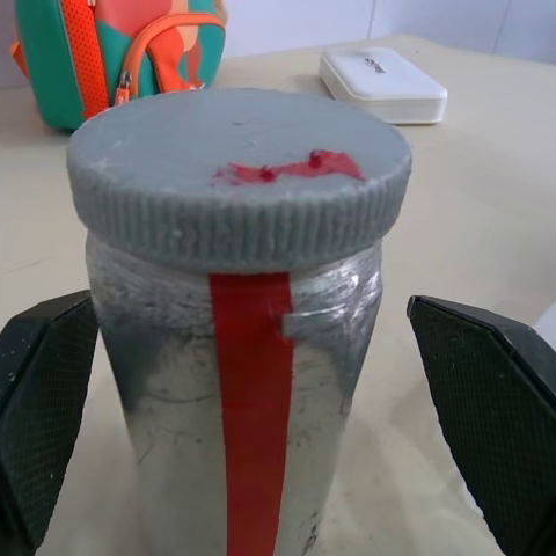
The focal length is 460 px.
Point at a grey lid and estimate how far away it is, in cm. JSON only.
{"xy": [154, 194], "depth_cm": 5.3}
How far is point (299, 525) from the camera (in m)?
0.09
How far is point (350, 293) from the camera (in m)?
0.06
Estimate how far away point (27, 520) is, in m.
0.06
